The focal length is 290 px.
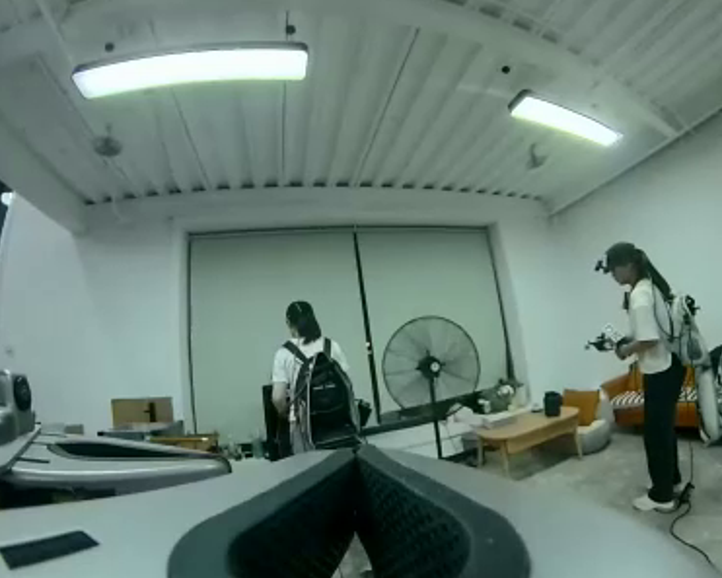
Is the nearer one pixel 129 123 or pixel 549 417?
pixel 129 123

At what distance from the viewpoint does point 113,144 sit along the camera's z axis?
53.57 inches

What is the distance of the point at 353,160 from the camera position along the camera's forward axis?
99.34 inches

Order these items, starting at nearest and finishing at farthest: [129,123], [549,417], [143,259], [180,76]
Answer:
[180,76] → [129,123] → [549,417] → [143,259]

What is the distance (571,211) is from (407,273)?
2.33 metres

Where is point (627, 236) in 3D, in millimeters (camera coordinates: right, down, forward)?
(2880, -608, 2575)

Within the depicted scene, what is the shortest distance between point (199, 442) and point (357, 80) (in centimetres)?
246.1

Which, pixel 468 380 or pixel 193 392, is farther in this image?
pixel 193 392

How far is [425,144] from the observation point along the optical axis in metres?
2.41

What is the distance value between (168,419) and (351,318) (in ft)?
6.14

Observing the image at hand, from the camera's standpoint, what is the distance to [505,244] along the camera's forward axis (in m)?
3.25

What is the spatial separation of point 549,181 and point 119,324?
4774 millimetres

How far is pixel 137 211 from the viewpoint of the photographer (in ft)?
8.00

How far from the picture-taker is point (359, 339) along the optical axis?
2820 millimetres

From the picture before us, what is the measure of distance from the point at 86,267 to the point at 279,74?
257.1cm

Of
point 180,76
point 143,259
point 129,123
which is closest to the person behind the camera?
point 180,76

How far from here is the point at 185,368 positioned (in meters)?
2.32

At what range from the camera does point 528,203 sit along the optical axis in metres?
3.50

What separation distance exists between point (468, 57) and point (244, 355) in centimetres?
286.5

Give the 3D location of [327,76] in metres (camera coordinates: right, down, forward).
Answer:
(-0.201, -1.330, 1.642)

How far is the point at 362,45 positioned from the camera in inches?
57.17

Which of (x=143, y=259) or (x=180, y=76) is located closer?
(x=180, y=76)

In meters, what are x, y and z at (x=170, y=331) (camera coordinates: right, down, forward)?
(-1.671, 0.360, 2.308)
